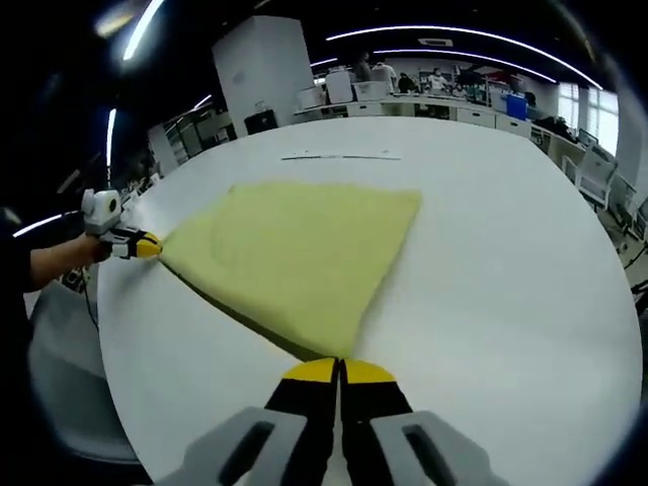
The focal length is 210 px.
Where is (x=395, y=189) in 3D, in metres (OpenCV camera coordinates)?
(0.083, -0.093, 0.269)

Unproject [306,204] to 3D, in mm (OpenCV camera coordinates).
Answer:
(-36, -71, 271)

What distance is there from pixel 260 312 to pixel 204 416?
3.91 inches

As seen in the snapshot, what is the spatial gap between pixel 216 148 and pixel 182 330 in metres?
1.614

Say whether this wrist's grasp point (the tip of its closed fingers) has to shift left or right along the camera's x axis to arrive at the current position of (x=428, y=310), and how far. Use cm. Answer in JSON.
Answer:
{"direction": "right", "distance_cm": 5.6}

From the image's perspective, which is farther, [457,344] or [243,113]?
[243,113]

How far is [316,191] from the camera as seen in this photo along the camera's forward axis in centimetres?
29.6

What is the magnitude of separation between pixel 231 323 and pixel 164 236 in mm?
320

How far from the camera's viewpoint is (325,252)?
19.6 centimetres

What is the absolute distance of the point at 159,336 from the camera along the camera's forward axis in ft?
0.511

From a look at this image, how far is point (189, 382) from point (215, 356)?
34mm

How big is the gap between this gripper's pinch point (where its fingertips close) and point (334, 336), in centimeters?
1.4

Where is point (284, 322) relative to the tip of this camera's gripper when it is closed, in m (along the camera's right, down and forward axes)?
(-0.049, -0.008, 0.023)

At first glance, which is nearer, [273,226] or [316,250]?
[316,250]

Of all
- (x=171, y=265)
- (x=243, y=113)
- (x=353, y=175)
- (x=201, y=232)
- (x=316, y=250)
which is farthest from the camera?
(x=243, y=113)

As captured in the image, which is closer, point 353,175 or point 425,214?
point 425,214

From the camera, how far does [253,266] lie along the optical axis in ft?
0.664

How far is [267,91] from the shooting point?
1.994 metres

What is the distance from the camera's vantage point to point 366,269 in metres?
0.174

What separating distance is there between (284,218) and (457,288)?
8.05 inches

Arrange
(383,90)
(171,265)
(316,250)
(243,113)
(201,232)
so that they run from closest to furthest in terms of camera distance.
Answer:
(316,250) < (171,265) < (201,232) < (383,90) < (243,113)

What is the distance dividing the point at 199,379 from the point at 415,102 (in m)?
2.358

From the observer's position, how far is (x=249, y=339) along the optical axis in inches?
5.76

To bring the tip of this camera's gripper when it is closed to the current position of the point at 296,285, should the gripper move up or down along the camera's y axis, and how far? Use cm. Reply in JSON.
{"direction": "up", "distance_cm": 3.3}

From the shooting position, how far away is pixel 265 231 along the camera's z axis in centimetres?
24.2

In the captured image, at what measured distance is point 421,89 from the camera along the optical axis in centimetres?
352.3

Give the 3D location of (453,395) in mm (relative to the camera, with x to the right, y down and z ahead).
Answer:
(70, 81, 93)
